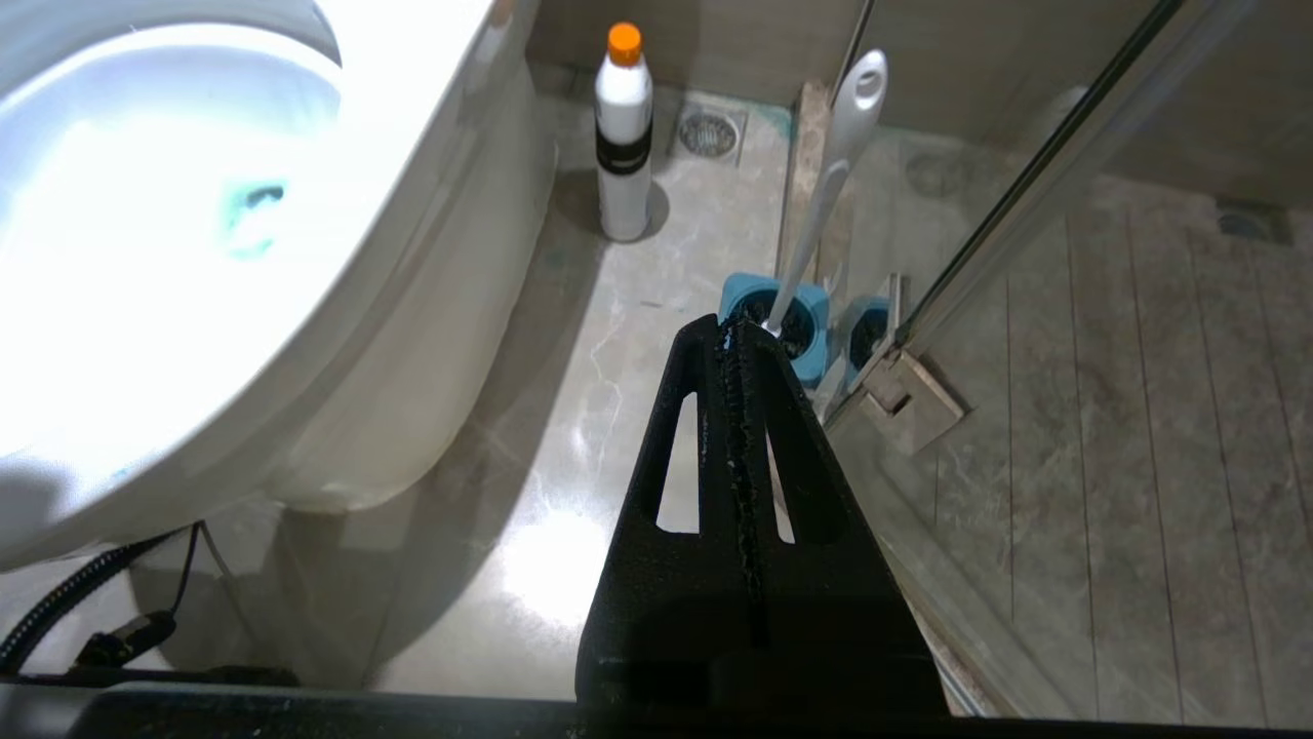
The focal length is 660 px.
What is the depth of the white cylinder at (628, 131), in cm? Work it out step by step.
Physical size ≈ 5.5 cm
Edges: (597, 131), (650, 131)
Size in pixels = 650 - 597 = 53 px
Distance from the camera = focal length × physical size / size in pixels = 660 × 5.5 / 53 = 68.5 cm
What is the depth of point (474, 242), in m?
0.69
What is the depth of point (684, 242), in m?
0.86
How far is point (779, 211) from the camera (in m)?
0.89
